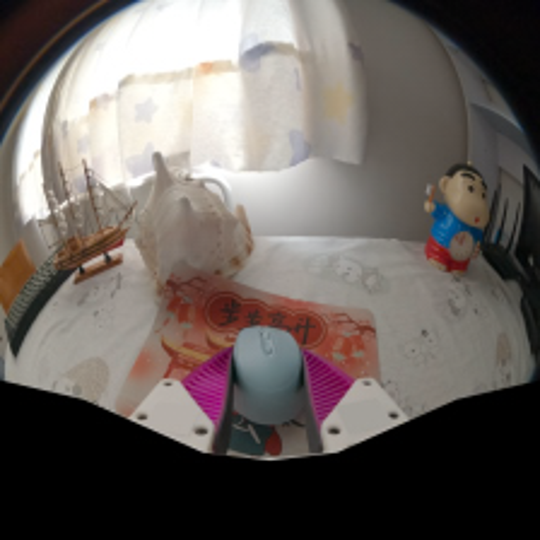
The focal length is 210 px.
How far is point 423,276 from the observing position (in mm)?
298

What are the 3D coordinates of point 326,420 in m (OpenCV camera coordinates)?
(0.023, 0.062, 0.067)

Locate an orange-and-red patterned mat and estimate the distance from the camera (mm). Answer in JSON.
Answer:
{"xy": [242, 309], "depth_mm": 252}

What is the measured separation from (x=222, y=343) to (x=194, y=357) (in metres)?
0.036

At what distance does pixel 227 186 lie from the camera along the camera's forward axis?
536 mm

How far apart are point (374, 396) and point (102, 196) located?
43.5 cm

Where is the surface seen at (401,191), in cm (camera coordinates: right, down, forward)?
(40.4, -23.9, 52.5)

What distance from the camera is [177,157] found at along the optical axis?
49.8cm

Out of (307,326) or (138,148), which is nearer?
(307,326)

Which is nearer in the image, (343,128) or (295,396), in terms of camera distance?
(295,396)

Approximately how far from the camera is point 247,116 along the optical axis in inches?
14.19

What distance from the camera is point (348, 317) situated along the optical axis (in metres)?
0.246

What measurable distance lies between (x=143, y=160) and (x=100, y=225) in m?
0.284

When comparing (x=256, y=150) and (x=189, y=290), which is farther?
(x=256, y=150)

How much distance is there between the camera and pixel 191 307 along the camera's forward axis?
0.239 meters

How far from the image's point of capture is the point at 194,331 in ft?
0.740

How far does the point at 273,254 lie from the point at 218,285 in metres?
0.133

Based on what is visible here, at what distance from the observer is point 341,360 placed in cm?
19.9
